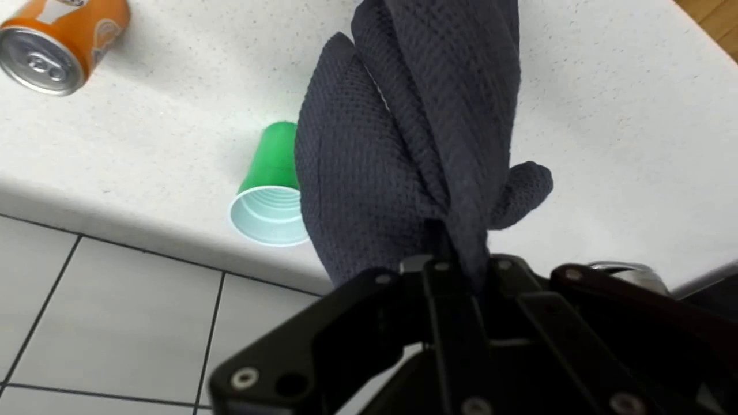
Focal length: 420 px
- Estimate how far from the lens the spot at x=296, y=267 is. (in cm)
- 67.3 centimeters.
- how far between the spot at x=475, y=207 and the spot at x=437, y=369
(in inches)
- It comes to 2.6 inches.
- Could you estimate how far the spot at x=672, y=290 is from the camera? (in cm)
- About 74.1 centimeters from the camera.
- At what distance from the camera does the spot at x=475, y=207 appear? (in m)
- Somewhere near 0.138 meters.
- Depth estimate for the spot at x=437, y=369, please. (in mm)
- Maybe 85 millimeters.
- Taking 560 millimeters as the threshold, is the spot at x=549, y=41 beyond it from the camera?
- no
